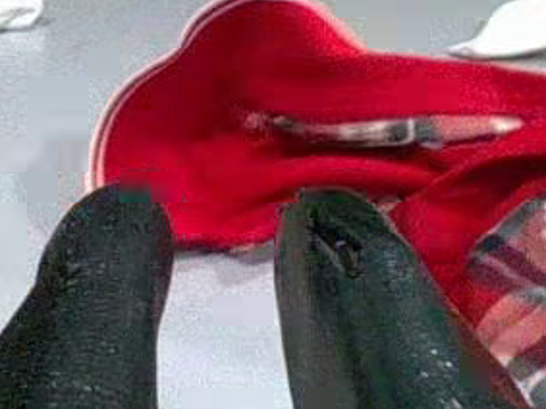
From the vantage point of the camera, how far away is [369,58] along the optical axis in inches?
14.65

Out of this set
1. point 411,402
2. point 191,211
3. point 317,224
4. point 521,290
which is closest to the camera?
point 411,402

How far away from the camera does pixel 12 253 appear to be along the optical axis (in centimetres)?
34.3

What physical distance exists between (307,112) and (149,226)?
296mm

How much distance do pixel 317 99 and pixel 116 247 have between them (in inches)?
12.03

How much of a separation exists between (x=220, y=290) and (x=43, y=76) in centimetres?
30.8

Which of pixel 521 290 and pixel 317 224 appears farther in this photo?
pixel 521 290

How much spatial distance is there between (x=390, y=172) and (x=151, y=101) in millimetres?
115

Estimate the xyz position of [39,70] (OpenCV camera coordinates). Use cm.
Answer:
(-17.6, -10.1, 57.4)

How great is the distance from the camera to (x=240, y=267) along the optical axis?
34.5 centimetres

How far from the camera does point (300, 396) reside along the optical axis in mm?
87

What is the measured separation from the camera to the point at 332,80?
1.221 ft

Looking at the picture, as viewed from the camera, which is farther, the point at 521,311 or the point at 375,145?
the point at 375,145

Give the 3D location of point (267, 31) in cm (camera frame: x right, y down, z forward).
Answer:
(-0.3, -8.2, 37.7)

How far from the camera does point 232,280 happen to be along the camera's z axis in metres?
0.335

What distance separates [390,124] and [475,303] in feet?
0.347

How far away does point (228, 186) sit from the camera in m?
0.377

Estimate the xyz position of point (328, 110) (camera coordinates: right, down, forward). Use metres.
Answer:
(0.025, -0.043, 0.373)

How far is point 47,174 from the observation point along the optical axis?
415 mm

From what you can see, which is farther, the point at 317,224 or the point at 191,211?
the point at 191,211

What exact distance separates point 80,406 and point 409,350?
2.7cm

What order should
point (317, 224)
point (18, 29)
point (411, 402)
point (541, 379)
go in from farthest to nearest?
point (18, 29), point (541, 379), point (317, 224), point (411, 402)

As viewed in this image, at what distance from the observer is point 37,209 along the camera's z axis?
0.379m
